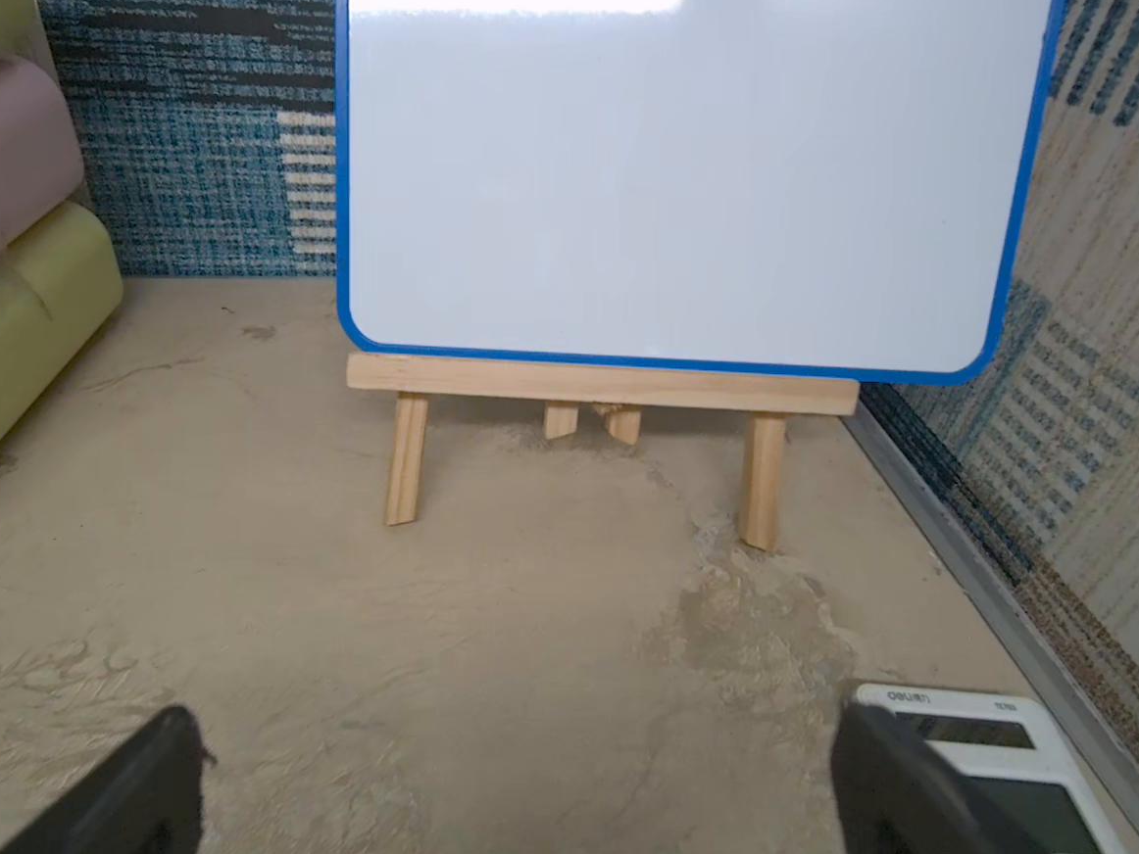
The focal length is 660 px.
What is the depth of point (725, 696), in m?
0.275
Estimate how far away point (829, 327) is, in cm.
29.9
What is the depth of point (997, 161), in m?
0.285
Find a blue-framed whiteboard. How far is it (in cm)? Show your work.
Location: (701, 21)
Edges: (337, 62), (1043, 102)
Size in pixels = sqrt((1043 - 337)^2 + (102 - 62)^2) = 707 px
Real size ≈ 29.8 cm
Distance = focal length * real size / size in pixels = 660 * 29.8 / 707 = 27.8 cm
